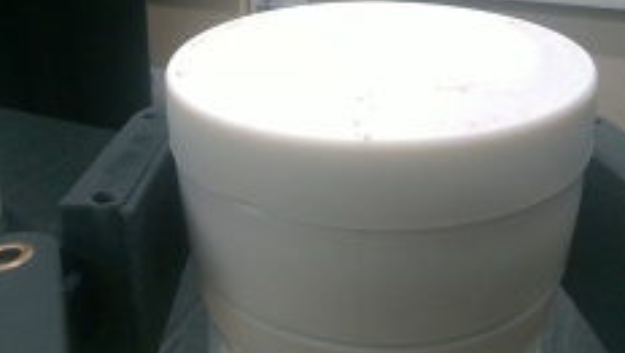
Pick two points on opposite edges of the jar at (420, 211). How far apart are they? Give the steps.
Real span ~ 4.8 cm
Opposite edges: (187, 211), (577, 211)
Span in pixels = 577 - 187 = 390 px
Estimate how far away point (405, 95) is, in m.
0.066
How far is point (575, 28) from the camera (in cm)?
140.0
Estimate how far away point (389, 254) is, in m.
0.062
